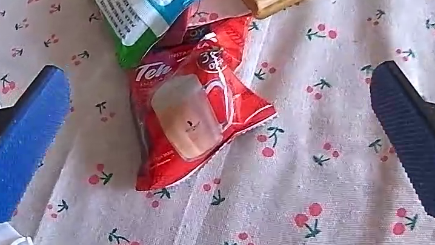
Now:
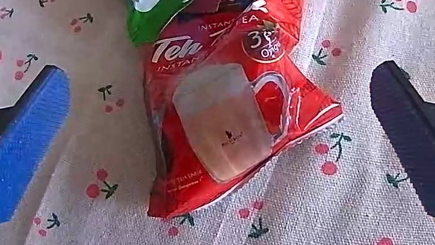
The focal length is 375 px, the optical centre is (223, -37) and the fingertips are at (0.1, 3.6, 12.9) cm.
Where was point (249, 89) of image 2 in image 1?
[202, 91]
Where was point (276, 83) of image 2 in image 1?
[220, 87]
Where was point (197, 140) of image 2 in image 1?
[169, 131]
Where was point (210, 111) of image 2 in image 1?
[177, 109]
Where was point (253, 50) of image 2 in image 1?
[204, 64]
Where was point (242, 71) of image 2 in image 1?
[197, 79]
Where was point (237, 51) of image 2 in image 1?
[194, 67]
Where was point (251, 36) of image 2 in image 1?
[202, 56]
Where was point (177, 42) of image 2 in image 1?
[154, 66]
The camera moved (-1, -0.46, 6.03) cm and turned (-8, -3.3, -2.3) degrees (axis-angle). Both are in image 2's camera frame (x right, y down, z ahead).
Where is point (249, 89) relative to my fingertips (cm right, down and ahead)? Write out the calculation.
In image 1: (202, 91)
Lens distortion: small
Without the rotation = (202, 91) rotated by (8, 3.3, 2.3) degrees = (220, 34)
Parallax in y = 34 - 89 = -55 px
Pixels from centre = 34 - (-37) = 71 px
Depth = (focal length × move down - pixels from centre × move ahead) / parallax = (375 × (-0.46) - 71 × 6.03) / (-55) = (-172.5 - 428.13) / (-55) = -600.63 / (-55) = 10.9 cm
Right of the camera = (x - centre x) × depth / focal length = (249 - 223) × 10.9 / 375 = 0.8 cm
Down from the camera = (y - centre y) × depth / focal length = (89 - (-37)) × 10.9 / 375 = 3.7 cm
Offset = (right, down, depth) - fingertips = (0.8, 3.7, 10.9) - (0.1, 3.6, 12.9) = (0.7, 0.1, -2.0) cm
Between the fingers? yes
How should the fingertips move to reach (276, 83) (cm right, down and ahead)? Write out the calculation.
In image 1: (220, 87)
Lens distortion: small
Without the rotation = (220, 87) rotated by (8, 3.3, 2.3) degrees = (238, 31)
Parallax in y = 31 - 83 = -52 px
Pixels from centre = 31 - (-37) = 68 px
Depth = (focal length × move down - pixels from centre × move ahead) / parallax = (375 × (-0.46) - 68 × 6.03) / (-52) = (-172.5 - 410.04) / (-52) = -582.54 / (-52) = 11.2 cm
Right of the camera ≈ 1.7 cm
Down from the camera ≈ 3.8 cm
Offset = (right, down, depth) - fingertips = (1.7, 3.8, 11.2) - (0.1, 3.6, 12.9) = (1.6, 0.2, -1.7) cm
Between the fingers? yes
